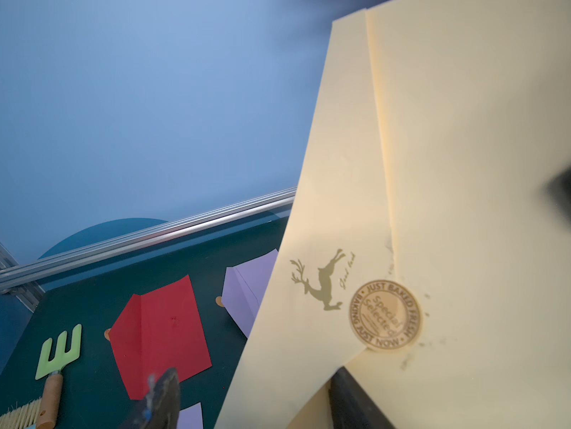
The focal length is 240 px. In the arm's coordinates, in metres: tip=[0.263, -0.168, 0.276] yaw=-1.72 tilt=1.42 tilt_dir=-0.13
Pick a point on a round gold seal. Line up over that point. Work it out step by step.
Round gold seal: pixel (384, 307)
Spot straight below the gripper: (254, 370)
Offset right in the image ≈ 0.055 m
Offset up in the image ≈ 0.015 m
Image right, in the arm's axes = (cos(yaw), sin(yaw)) = (cos(-1.72), sin(-1.72)) = (-0.149, -0.989)
Image up, in the arm's axes = (-sin(yaw), cos(yaw)) = (0.989, -0.149)
Move = offset right × image right + offset up × image up = 0.055 × (-0.149, -0.989) + 0.015 × (0.989, -0.149) = (0.007, -0.057) m
Goal = tip + move = (0.263, -0.168) + (0.007, -0.057) = (0.270, -0.225) m
Distance to move = √(0.007² + (-0.057)²) = 0.057 m
Lined up before the move (within 0.02 m)? 0.057 ≥ 0.02, so no
